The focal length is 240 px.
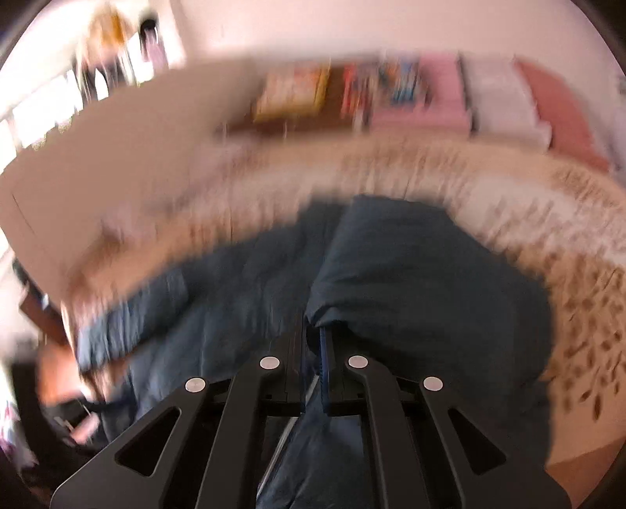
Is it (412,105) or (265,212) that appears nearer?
(265,212)

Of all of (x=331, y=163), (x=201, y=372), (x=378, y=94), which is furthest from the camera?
(x=378, y=94)

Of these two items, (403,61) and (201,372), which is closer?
(201,372)

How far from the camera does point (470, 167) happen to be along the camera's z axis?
496 mm

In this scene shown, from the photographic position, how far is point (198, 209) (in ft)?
2.219

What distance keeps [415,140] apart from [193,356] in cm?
83.5

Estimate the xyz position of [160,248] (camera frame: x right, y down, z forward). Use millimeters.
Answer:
(-406, -28, 567)

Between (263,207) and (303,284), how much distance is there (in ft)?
0.960

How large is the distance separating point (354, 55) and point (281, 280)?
141.9 cm

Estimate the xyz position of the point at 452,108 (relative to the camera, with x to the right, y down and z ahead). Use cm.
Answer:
(54.6, -58.4, 69.5)

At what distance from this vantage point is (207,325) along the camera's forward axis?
310 mm

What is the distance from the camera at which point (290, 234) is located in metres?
0.416

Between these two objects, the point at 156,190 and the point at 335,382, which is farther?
the point at 156,190

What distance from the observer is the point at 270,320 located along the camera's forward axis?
30.7 centimetres

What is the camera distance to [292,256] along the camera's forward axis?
0.387 metres

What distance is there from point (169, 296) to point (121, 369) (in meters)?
0.191

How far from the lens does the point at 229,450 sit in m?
0.040

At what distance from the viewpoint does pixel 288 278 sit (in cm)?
35.4

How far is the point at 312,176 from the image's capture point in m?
0.631

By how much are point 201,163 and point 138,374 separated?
32.18 inches

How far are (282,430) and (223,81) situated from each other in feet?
5.450

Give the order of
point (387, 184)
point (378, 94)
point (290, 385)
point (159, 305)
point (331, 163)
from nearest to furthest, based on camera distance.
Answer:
point (290, 385) < point (159, 305) < point (387, 184) < point (331, 163) < point (378, 94)

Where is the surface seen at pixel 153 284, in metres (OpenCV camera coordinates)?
(-0.307, 0.048, 0.399)
